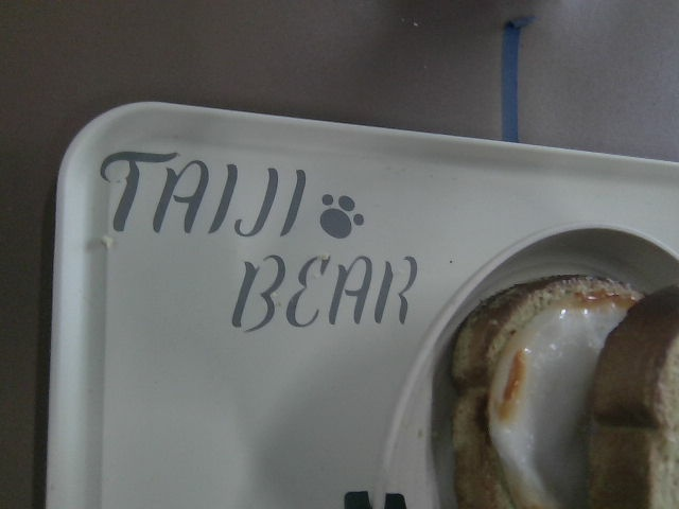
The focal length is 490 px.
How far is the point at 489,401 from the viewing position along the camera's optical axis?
16.4cm

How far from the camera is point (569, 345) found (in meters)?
0.169

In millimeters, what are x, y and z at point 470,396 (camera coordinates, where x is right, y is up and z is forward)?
(45, -48, 170)

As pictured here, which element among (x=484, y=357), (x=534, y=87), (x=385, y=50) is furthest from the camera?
(x=534, y=87)

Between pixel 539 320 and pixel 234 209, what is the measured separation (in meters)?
0.125

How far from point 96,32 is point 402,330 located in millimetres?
178

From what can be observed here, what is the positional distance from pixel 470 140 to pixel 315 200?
0.084 m

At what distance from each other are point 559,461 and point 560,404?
1.8 centimetres

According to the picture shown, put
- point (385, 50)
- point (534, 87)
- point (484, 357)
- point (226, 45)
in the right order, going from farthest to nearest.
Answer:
point (534, 87) > point (385, 50) > point (226, 45) > point (484, 357)

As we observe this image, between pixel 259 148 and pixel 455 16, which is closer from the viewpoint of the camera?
pixel 259 148

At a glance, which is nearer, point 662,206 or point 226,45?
point 226,45

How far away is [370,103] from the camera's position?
0.233 metres

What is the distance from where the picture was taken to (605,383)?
6.28 inches

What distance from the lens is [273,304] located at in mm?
206

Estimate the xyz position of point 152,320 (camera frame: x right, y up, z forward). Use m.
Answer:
(-0.072, -0.024, 0.190)

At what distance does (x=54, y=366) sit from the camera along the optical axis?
17.7 cm

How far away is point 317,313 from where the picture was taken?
212mm

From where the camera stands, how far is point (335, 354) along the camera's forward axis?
213 mm

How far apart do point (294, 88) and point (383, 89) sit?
4.4cm

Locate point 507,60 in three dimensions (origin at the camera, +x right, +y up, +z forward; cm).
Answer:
(9.0, 10.6, 26.5)

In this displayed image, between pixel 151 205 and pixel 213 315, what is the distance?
0.050 meters

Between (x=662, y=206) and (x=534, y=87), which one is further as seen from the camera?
(x=662, y=206)

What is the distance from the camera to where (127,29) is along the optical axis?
0.656 ft
